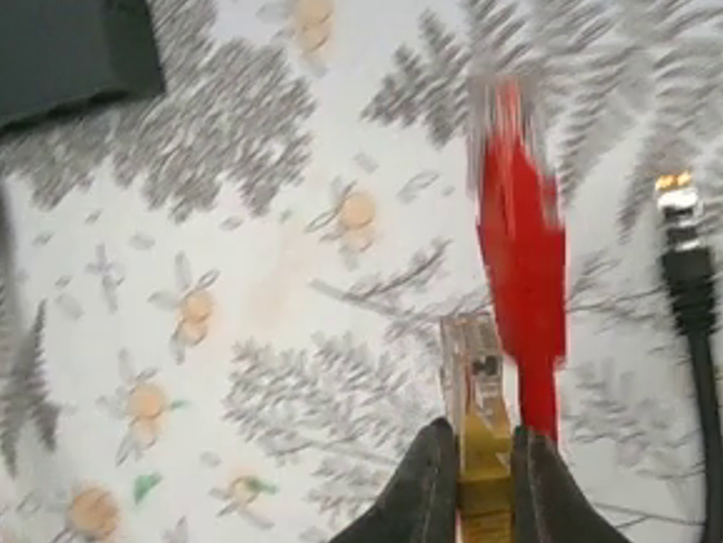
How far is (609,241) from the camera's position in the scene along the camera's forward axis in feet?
0.847

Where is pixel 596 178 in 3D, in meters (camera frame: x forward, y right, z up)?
(0.259, 0.063, 0.025)

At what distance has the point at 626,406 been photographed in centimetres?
25.7

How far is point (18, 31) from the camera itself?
0.996 feet

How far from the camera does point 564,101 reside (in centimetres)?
26.2

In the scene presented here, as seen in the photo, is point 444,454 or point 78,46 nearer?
point 444,454

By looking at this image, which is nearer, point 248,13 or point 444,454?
point 444,454

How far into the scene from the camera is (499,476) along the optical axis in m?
0.125

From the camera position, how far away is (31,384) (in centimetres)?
34.0

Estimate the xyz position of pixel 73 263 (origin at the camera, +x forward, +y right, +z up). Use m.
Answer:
(0.331, -0.091, 0.002)

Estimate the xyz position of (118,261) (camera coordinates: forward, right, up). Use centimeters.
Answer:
(32.3, -7.5, 0.3)

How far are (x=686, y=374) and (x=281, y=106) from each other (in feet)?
0.460

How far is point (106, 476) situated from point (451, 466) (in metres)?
0.229

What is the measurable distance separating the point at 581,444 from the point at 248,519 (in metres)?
0.109

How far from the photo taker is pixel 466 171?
27.4cm

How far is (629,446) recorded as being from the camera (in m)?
0.257

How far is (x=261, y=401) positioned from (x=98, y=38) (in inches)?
4.48

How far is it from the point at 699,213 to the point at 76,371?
8.01 inches

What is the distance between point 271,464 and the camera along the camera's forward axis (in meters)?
0.303

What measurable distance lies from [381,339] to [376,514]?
180 millimetres
